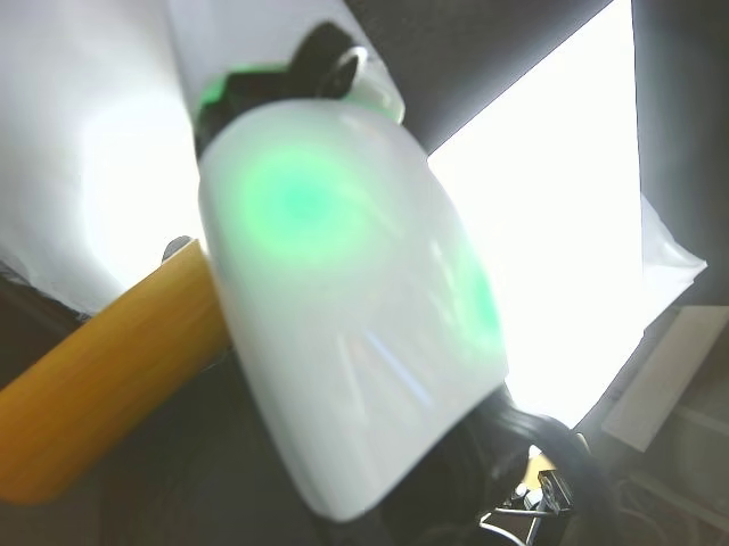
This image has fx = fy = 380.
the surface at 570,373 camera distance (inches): 23.9
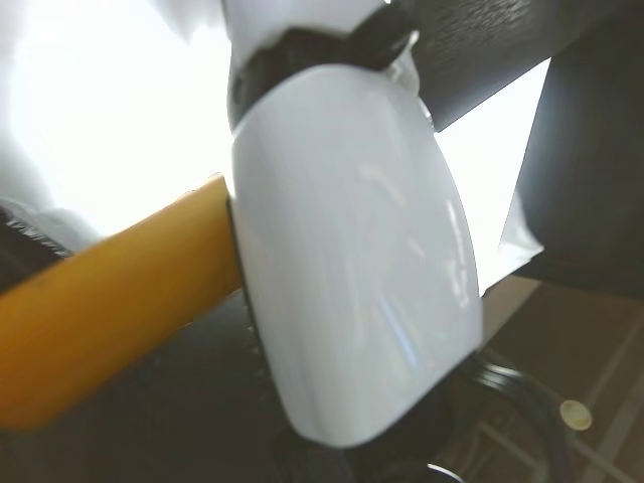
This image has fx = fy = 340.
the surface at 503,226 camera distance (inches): 25.5
